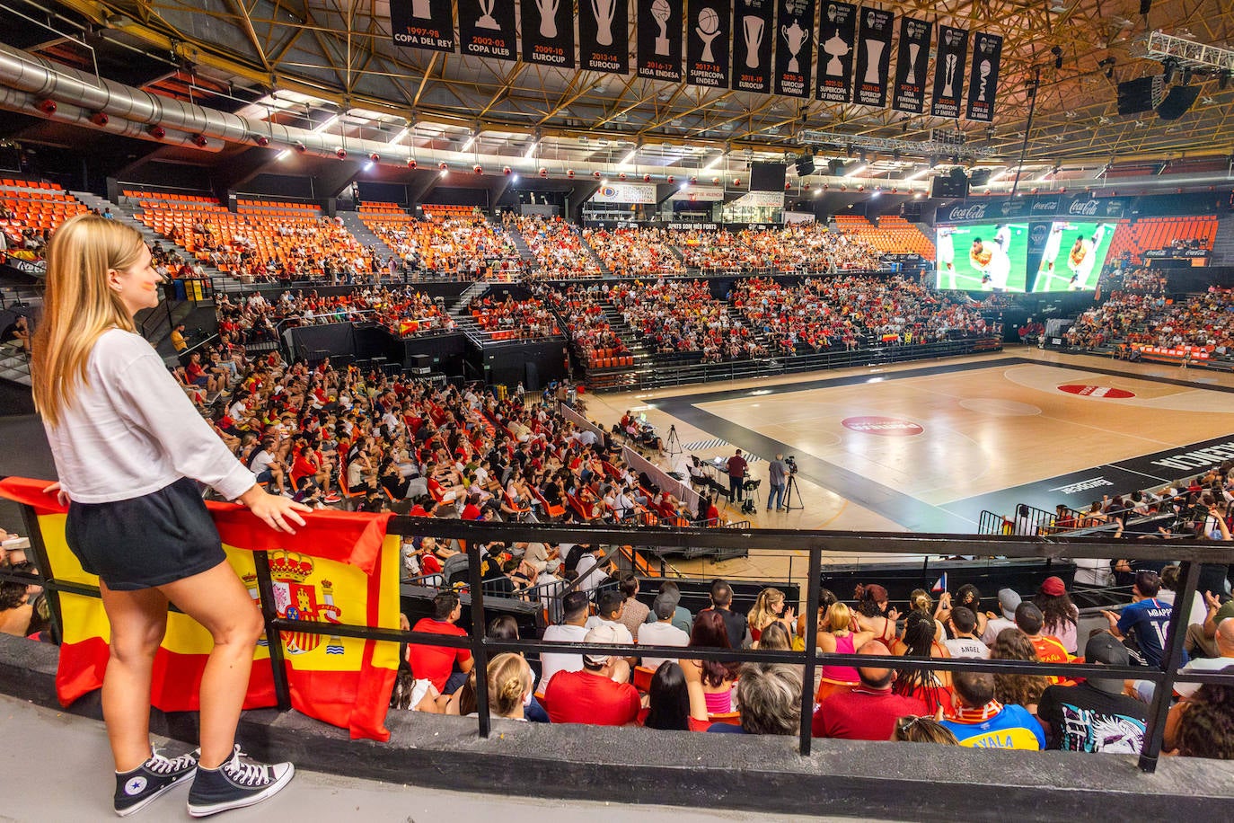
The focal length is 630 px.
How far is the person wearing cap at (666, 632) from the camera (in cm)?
328.1
